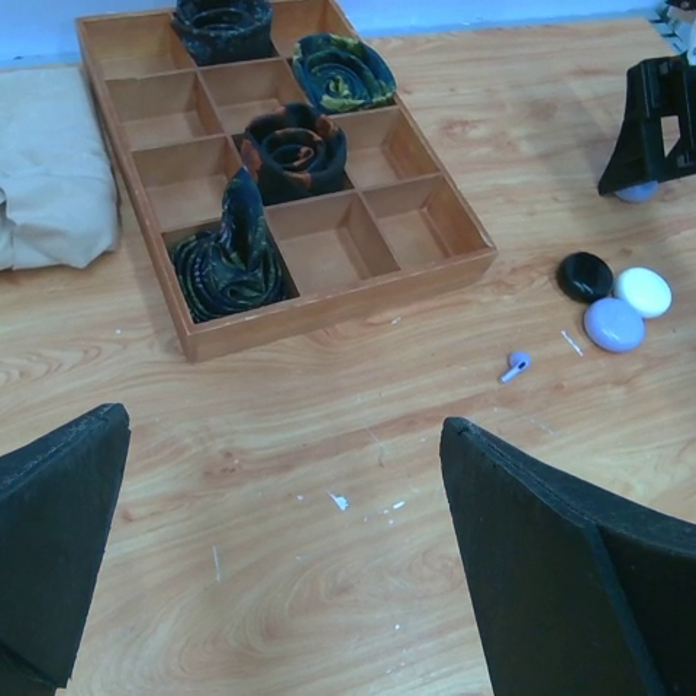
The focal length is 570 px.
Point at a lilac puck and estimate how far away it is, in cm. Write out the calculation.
Location: (614, 325)
Edge pixels: (593, 304), (636, 347)
Apparent size = √((636 - 593)² + (347 - 304)²) = 61 px
Physical size ≈ 4.9 cm
Depth = focal length · physical size / apparent size = 570 · 4.9 / 61 = 45.8 cm
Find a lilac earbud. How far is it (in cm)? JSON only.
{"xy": [521, 361], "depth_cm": 45.5}
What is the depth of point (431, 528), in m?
0.395
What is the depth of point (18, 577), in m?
0.090
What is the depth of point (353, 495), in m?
0.398
